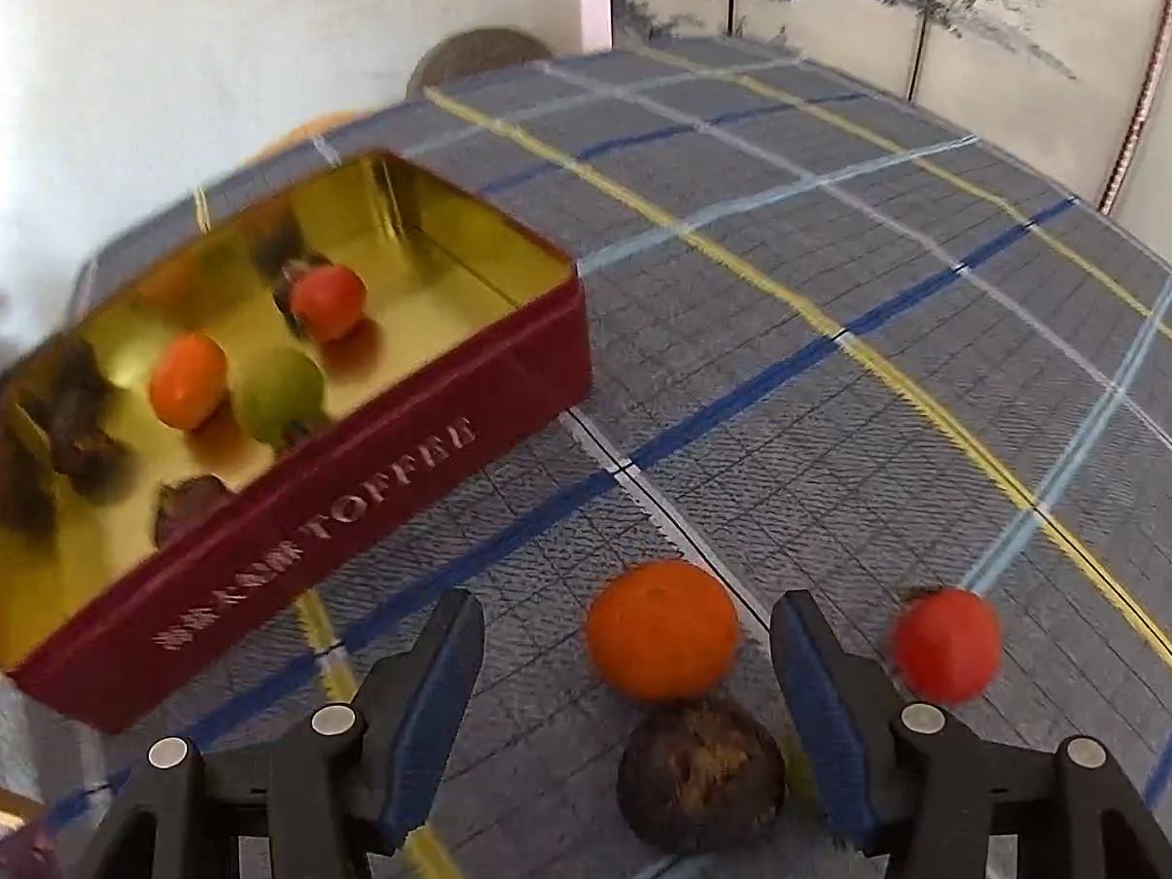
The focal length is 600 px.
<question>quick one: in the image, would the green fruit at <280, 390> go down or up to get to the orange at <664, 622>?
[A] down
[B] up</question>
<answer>A</answer>
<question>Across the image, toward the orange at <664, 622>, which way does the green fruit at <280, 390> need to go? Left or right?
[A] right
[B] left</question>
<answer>A</answer>
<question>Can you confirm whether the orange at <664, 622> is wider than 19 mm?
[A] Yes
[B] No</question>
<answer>A</answer>
